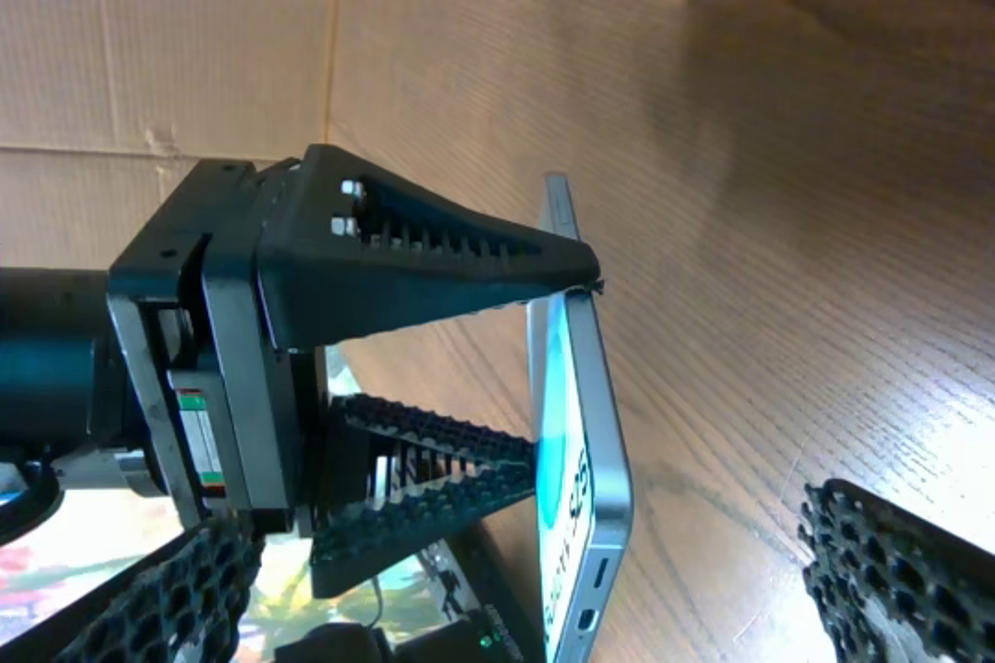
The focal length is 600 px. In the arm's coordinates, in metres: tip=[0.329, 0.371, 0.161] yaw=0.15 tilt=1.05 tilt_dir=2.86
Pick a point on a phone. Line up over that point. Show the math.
Phone: pixel (581, 476)
Where the gripper would land: (582, 527)
Offset right in the image ≈ -0.005 m
Offset up in the image ≈ 0.008 m
Image right, in the arm's axes = (cos(yaw), sin(yaw)) = (cos(0.15), sin(0.15)) = (0.989, 0.149)
Image up, in the arm's axes = (-sin(yaw), cos(yaw)) = (-0.149, 0.989)
Move = offset right · image right + offset up · image up = -0.005 · (0.989, 0.149) + 0.008 · (-0.149, 0.989) = (-0.006, 0.007) m
Target = tip + move = (0.329, 0.371) + (-0.006, 0.007) = (0.323, 0.378) m
Length of the move = √((-0.006)² + 0.007²) = 0.009 m
Already lined up (within 0.02 m)? 0.009 < 0.02, so yes
